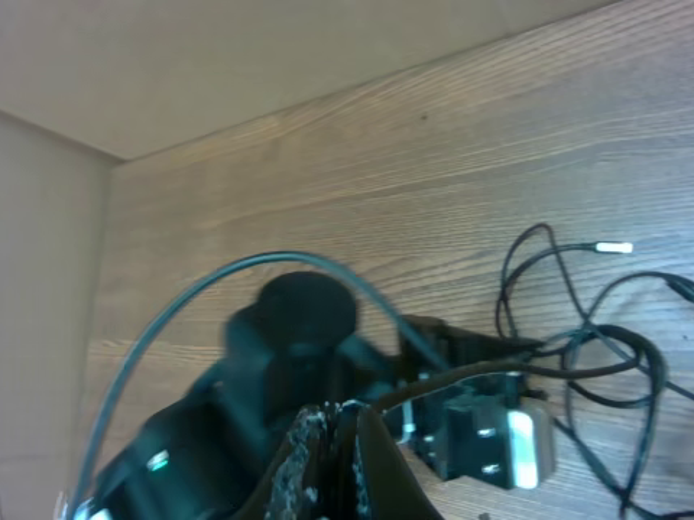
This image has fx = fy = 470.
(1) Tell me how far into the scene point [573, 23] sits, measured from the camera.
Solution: It's roughly 50.3 cm from the lens.
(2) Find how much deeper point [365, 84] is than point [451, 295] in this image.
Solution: It's 12.8 cm farther away.
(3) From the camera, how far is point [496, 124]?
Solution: About 53.5 cm from the camera.
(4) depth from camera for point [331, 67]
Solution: It's 63.3 cm away.
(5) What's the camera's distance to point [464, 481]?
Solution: Around 48.5 cm.
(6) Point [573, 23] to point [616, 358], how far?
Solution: 35.7 cm
